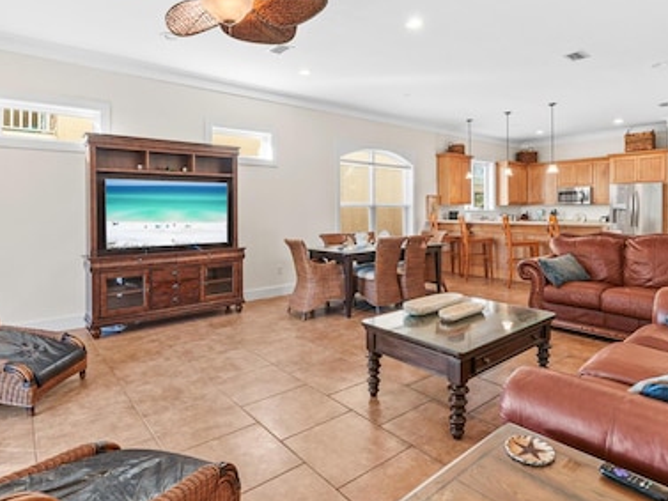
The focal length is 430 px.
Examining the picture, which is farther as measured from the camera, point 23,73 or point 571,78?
point 571,78

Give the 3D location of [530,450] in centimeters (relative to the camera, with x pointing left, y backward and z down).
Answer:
(-57, -120, 57)

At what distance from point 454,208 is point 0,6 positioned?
7.19 metres

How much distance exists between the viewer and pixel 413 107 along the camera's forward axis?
6656 mm

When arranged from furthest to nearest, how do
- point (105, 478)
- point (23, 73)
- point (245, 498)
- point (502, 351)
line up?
point (23, 73)
point (502, 351)
point (245, 498)
point (105, 478)

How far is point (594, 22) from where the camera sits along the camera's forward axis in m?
3.59

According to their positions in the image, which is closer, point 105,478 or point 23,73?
point 105,478

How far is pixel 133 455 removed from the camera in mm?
1695

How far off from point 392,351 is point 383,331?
13cm

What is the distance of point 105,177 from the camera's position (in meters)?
4.52

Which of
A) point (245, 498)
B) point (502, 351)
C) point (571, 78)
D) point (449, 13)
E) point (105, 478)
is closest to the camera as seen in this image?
point (105, 478)

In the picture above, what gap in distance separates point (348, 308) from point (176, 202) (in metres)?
2.23

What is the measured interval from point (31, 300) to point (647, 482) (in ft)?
16.8

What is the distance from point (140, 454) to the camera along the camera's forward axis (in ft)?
5.63

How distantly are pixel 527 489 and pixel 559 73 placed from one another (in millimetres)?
5283

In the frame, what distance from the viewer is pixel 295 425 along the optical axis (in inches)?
98.5

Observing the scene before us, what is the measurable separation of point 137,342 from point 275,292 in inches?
88.5

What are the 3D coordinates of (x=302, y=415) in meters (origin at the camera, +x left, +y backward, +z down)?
(0.17, -2.62, 0.98)

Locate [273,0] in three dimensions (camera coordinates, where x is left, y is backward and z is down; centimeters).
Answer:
(33, -250, -143)

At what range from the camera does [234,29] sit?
286cm

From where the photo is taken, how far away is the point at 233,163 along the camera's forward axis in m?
5.24

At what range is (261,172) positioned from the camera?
5.92m
